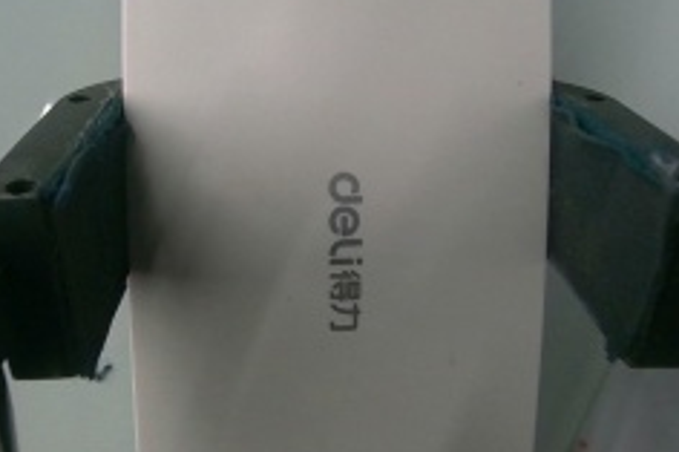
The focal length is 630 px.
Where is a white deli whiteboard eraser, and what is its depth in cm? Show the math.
Location: (335, 41)
Opposite edges: (130, 166), (545, 166)
Span in the image = 545 - 130 = 415 px
True span ≈ 6.0 cm
Depth = focal length * true span / span in the image = 630 * 6.0 / 415 = 9.1 cm
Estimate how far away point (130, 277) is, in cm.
9.3
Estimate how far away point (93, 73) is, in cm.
16.3
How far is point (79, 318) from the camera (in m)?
0.075
